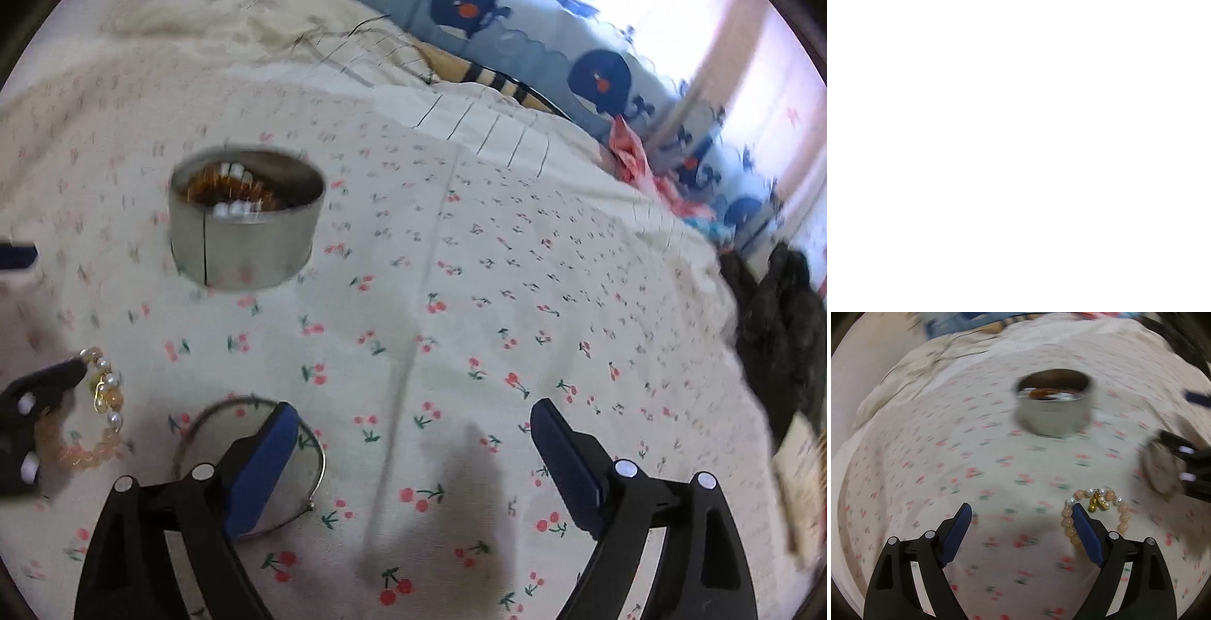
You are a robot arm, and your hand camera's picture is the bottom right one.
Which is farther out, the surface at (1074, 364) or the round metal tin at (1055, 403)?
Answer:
The surface at (1074, 364).
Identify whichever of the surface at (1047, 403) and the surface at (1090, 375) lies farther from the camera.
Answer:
The surface at (1090, 375).
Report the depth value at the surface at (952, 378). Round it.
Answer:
37 centimetres.
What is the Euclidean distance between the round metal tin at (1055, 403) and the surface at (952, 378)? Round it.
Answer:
42 centimetres.
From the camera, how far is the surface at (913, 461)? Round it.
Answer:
20 centimetres.
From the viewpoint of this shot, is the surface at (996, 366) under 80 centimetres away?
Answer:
Yep.
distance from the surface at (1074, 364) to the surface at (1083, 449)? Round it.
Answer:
22 centimetres.
